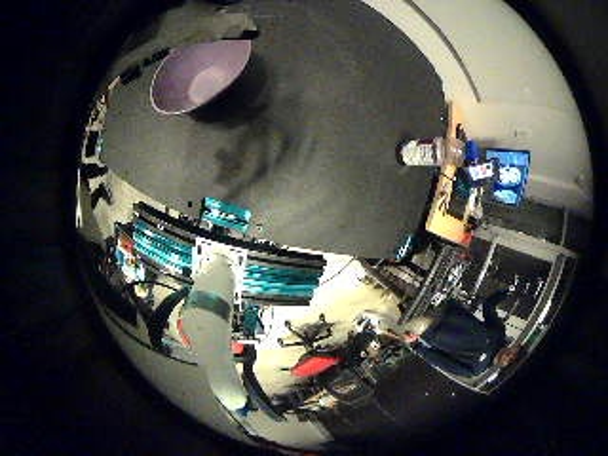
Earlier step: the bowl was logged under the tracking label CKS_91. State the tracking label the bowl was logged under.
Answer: The bowl was logged under the tracking label CKS_91.
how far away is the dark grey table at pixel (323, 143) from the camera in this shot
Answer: 28.8 centimeters
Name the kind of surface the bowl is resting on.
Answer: A dark grey tabletop.
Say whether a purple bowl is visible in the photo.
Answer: Yes, there is one.
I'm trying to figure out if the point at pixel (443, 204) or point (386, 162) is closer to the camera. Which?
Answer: point (386, 162)
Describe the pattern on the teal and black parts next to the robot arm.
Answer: They have teal stripes alternating with dark bands.
